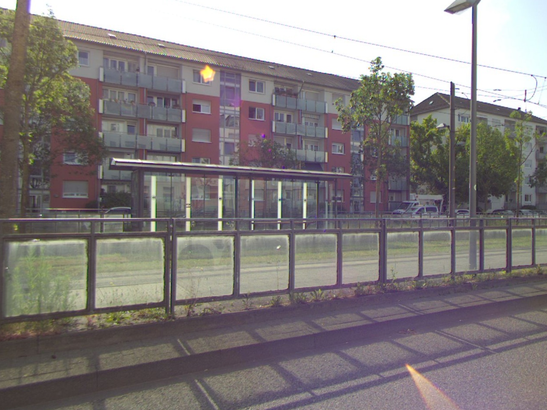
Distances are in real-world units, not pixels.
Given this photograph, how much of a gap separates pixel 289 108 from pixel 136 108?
16.0 meters

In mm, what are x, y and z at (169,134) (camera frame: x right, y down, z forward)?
(-9705, -6364, 40851)

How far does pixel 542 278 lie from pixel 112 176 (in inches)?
1434

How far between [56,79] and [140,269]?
326 inches

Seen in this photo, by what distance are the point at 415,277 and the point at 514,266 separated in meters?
2.59

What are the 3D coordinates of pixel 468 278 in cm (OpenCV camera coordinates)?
(301, 109, 645)

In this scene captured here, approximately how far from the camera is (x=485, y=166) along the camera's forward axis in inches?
1572

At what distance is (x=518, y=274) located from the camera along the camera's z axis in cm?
690

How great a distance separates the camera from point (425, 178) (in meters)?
51.5

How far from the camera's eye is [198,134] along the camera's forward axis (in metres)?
41.1

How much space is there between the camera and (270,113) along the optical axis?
44.3 metres

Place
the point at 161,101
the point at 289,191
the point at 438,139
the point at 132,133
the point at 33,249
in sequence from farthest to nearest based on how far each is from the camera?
the point at 438,139, the point at 289,191, the point at 161,101, the point at 132,133, the point at 33,249

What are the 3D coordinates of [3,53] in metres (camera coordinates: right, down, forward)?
(-2.58, -1.40, 4.30)

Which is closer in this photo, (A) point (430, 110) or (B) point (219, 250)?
(B) point (219, 250)

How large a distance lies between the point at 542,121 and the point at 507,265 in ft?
244

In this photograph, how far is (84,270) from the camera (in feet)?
29.3

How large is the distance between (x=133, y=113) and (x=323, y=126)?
19786 mm

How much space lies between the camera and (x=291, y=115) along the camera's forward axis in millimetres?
46492

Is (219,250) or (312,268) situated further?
(219,250)

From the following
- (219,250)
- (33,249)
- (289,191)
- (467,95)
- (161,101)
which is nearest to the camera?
(33,249)

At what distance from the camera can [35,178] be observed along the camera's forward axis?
132 feet

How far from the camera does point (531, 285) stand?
21.2 ft

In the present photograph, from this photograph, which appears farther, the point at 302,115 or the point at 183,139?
the point at 302,115
